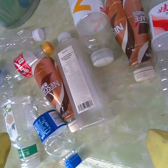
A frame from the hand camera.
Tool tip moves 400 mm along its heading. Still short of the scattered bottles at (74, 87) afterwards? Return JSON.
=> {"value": false}
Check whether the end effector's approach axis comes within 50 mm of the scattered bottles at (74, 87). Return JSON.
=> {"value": true}
